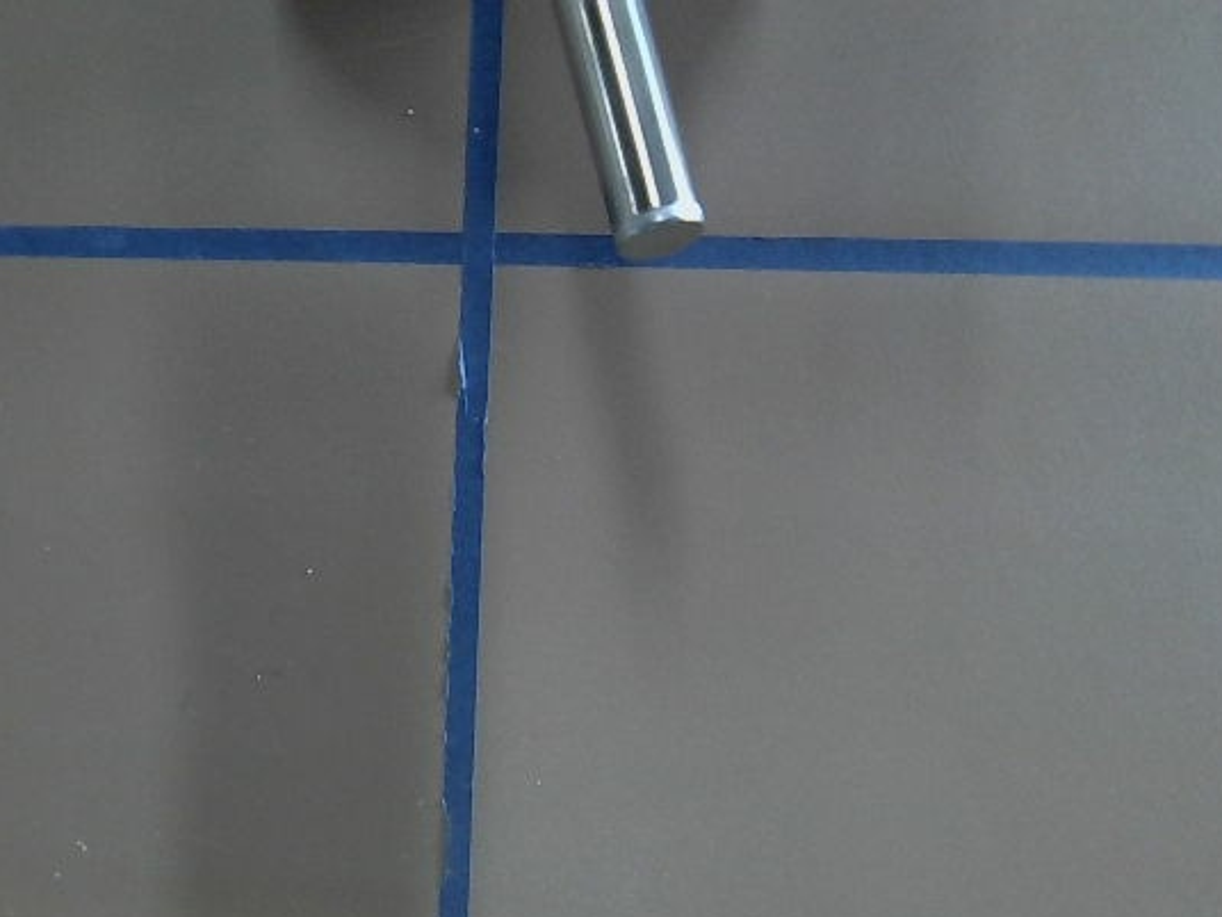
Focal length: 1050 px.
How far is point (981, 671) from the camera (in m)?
0.323
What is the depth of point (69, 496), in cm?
34.9
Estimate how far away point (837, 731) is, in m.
0.328
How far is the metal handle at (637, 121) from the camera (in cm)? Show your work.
Real size: about 1.7 cm
Endpoints: (592, 133), (674, 112)
Size in the image = sqrt((674 - 592)^2 + (133 - 112)^2) = 85 px
Distance from the camera = focal length * real size / size in the image = 1050 * 1.7 / 85 = 21.0 cm
